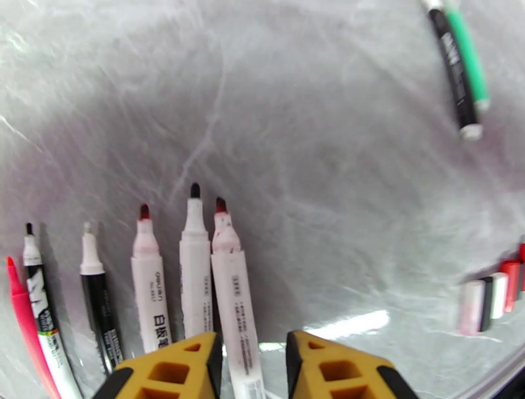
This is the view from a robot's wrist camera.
<question>How far must the end effector travel sideways and vertically to aim directly at the white-barrelled marker pen at x=193, y=245? A rough figure will do.</question>
<answer>left 3cm and up 1cm</answer>
<question>Is the black pen at x=92, y=270 leftward or rightward of the gripper?</question>
<answer>left</answer>
<question>Relative move from jaws to the white pen at x=228, y=260? A rough figure will do.</question>
<answer>left 1cm, up 1cm and forward 4cm</answer>
<question>Checking: how far is the black pen at x=92, y=270 from my camera right now? A rough figure will do.</question>
<answer>12cm</answer>
<question>How far does the TCP still need to travel forward to reach the level of the white-barrelled marker pen at x=193, y=245? A rough figure will do.</question>
<answer>4cm</answer>
